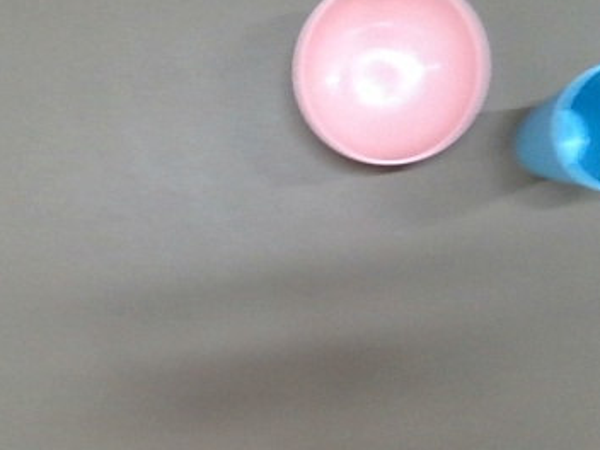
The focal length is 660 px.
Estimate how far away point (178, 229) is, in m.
0.54
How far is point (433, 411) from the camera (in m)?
0.55
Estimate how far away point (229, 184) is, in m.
0.54
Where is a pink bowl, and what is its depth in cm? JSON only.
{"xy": [392, 51], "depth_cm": 50.8}
